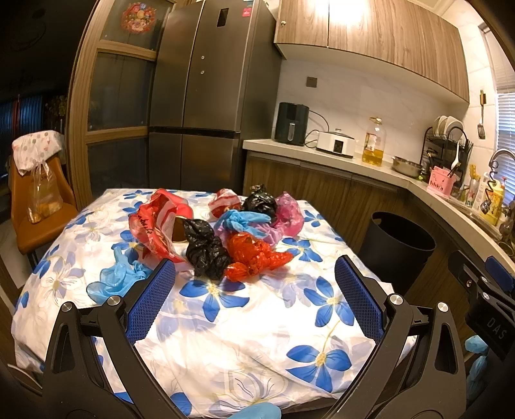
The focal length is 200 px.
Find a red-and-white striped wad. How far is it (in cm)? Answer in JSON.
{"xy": [225, 201], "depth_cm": 46.4}
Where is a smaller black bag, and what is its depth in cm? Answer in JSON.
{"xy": [259, 203], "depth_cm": 42.4}
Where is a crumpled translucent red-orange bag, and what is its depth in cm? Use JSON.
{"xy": [254, 255], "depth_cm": 31.3}
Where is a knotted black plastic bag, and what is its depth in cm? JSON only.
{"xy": [206, 251], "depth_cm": 30.9}
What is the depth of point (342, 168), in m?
0.959
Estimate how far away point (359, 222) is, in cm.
102.8
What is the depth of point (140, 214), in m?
0.266
